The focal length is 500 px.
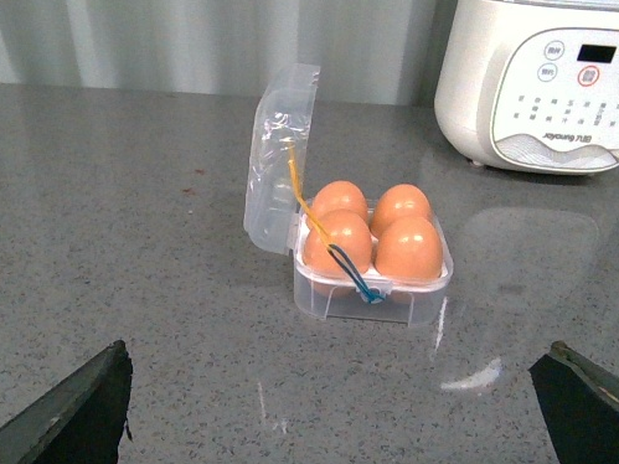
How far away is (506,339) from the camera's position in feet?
1.020

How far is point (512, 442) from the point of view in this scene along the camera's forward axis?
0.242m

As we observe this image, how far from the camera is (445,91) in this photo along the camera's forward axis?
1.880 feet

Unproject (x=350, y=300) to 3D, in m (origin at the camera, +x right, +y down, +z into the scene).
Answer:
(0.025, 0.042, 0.304)

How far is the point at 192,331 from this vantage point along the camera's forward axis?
0.293 meters

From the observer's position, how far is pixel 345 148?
0.589 m

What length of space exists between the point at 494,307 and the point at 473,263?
0.053 m

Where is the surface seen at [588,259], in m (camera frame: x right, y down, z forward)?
(0.224, 0.023, 0.404)

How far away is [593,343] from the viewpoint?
0.314 meters

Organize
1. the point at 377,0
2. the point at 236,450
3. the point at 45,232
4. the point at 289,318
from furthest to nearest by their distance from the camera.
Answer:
the point at 377,0
the point at 45,232
the point at 289,318
the point at 236,450

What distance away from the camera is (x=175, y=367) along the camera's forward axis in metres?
0.268

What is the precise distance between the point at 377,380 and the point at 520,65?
13.43 inches

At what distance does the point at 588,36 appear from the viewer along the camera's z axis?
0.450 m

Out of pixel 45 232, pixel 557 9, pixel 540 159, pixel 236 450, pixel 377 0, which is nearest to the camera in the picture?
pixel 236 450

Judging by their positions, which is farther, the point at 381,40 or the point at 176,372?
the point at 381,40

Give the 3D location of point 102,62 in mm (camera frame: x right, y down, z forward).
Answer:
(-309, -252, 734)

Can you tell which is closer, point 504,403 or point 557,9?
point 504,403

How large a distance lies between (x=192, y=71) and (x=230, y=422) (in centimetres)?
61.7

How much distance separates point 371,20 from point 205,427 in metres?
0.630

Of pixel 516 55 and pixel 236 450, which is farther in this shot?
pixel 516 55

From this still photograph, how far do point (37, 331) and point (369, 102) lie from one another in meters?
0.599

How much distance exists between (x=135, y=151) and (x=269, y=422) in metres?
0.385

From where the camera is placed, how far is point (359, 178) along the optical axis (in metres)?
0.513
